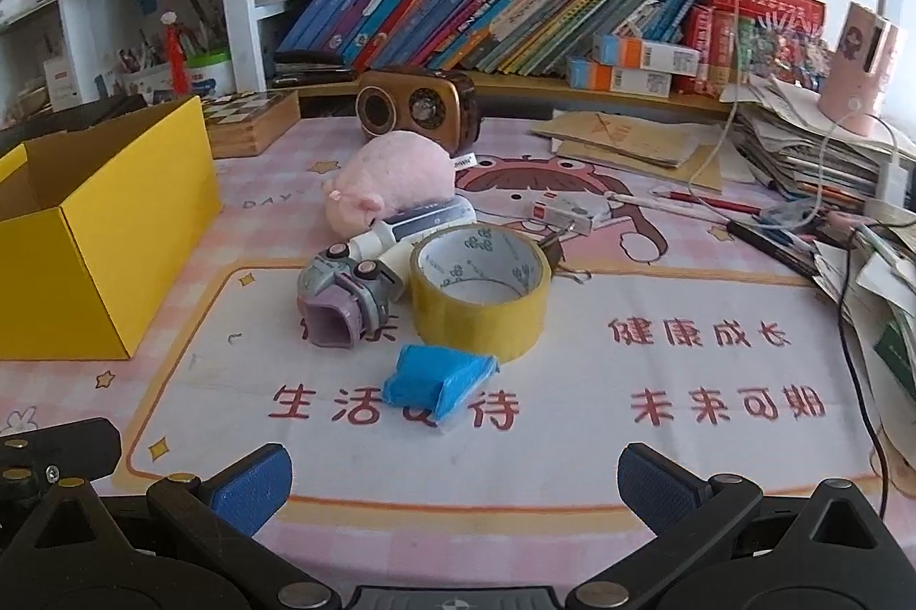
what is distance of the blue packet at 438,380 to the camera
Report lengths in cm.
approx. 24.7 cm

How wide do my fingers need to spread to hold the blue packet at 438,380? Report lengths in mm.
approx. 42 mm

